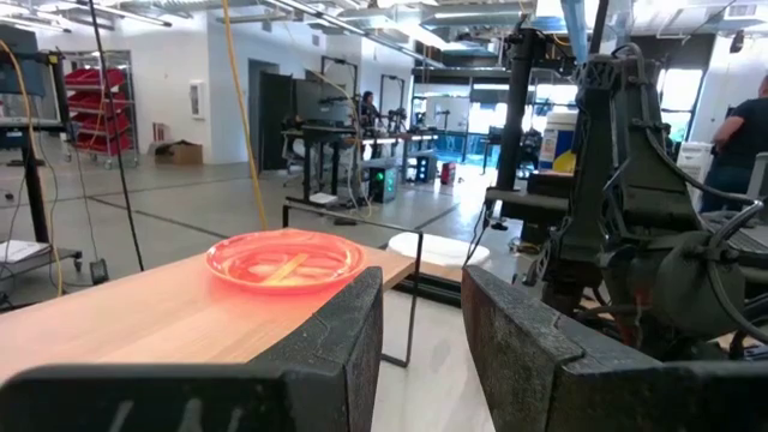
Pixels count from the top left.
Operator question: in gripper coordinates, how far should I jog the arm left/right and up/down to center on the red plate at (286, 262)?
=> 12.0 centimetres left, then 13.1 centimetres down
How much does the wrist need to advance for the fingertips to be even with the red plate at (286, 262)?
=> 28.0 centimetres
